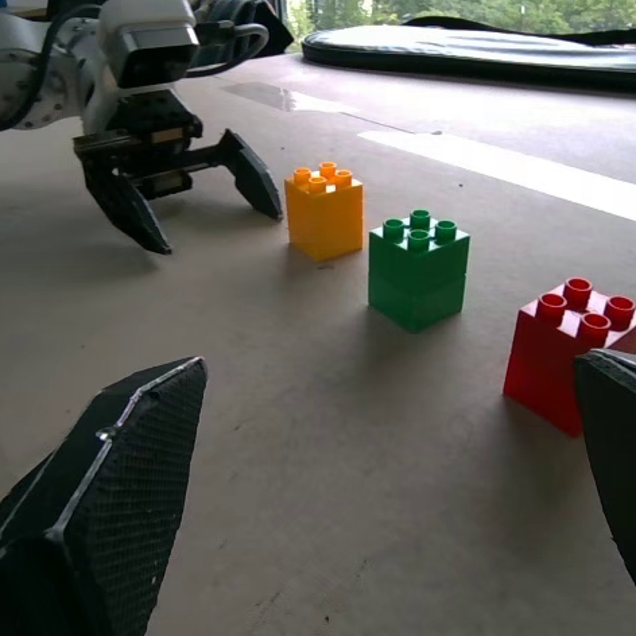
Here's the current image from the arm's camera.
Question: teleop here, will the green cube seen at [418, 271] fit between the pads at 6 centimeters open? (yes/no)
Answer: yes

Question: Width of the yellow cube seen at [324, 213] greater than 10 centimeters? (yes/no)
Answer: no

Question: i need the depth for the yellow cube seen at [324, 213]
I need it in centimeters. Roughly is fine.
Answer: Close to 28 centimeters.

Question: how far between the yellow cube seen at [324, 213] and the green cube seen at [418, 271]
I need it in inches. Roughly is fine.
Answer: That's roughly 3 inches.

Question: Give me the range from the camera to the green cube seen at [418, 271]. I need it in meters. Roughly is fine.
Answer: 0.22 meters, roughly.

